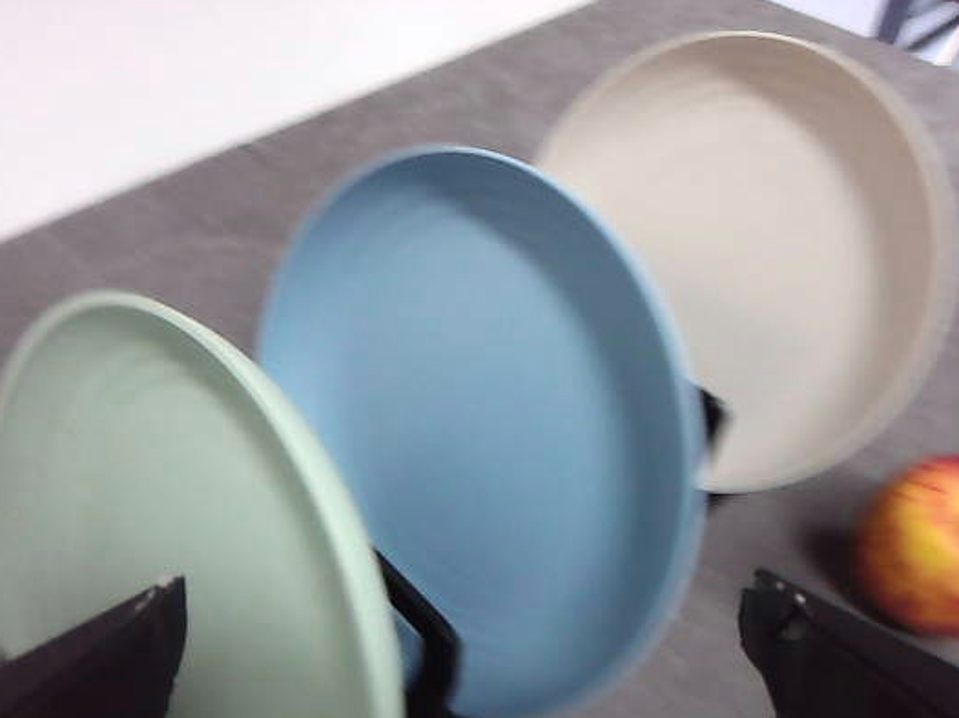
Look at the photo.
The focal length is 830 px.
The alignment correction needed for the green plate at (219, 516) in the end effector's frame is 7.5 centimeters left and 3.8 centimeters down.
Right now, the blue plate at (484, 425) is 18.1 centimeters from the gripper tips.
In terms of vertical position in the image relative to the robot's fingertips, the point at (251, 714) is further down.
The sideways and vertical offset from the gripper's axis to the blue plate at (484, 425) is 0.6 centimeters right and 3.4 centimeters down.
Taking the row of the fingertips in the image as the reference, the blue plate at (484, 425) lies above it.
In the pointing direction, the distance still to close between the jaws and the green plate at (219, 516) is 10.9 centimeters.
